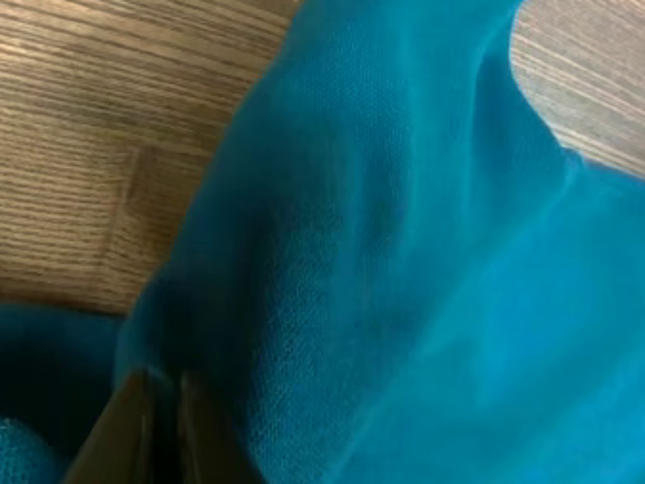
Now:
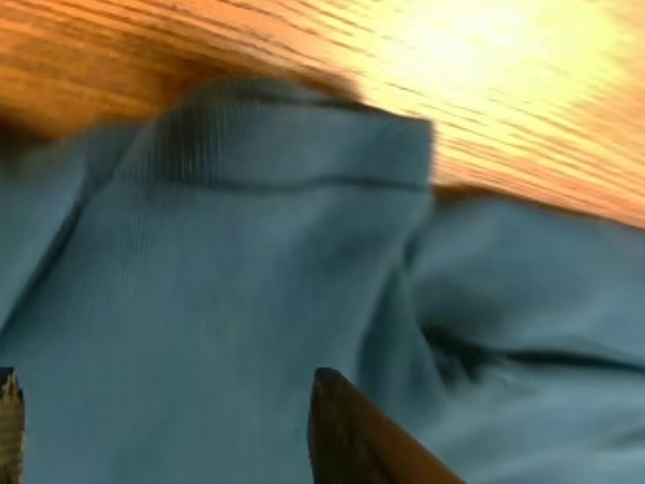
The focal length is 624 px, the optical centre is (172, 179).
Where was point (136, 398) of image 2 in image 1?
out of view
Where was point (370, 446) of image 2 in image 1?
on the gripper
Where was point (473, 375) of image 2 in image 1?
out of view
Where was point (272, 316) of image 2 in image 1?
out of view
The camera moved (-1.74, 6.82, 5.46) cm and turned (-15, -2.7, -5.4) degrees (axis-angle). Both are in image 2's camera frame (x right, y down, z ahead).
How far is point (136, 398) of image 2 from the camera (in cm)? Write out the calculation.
Match in image 1: out of view, so can't triangulate
Estimated depth ≈ 17.8 cm
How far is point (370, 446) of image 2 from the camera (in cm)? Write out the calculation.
Match in image 1: it moves with the camera, so can't triangulate
Estimated depth ≈ 6.8 cm
